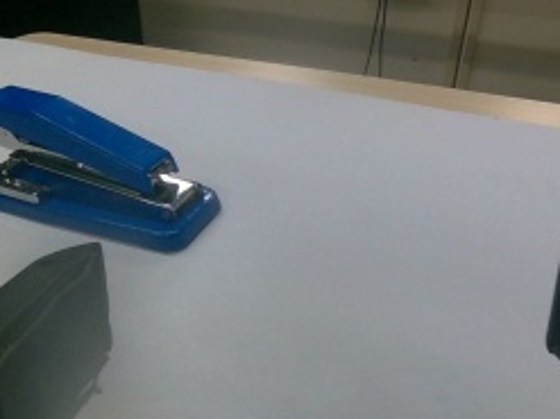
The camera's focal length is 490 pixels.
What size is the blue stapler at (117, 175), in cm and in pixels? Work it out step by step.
True span ≈ 12.6 cm
Edge pixels: (7, 148), (219, 201)
Span in the image = √((219 - 7)² + (201 - 148)²) = 219 px
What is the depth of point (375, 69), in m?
1.454
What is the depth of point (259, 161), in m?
0.313
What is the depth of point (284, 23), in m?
1.474
